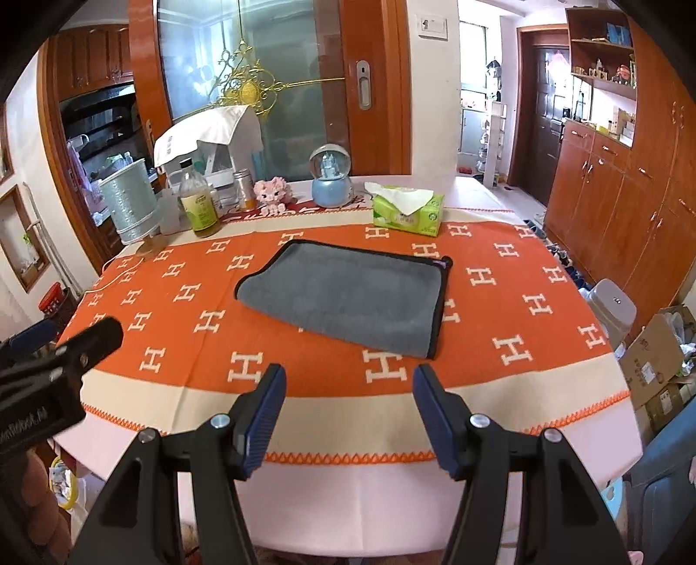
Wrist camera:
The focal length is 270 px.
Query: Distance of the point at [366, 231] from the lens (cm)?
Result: 53 centimeters.
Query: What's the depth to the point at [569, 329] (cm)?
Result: 31 centimeters.
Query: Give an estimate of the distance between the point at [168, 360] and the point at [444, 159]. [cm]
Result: 91 centimeters.
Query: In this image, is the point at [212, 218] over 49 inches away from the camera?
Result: No.
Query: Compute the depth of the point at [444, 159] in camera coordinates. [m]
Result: 0.75 meters.
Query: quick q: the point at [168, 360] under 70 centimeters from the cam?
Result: Yes.
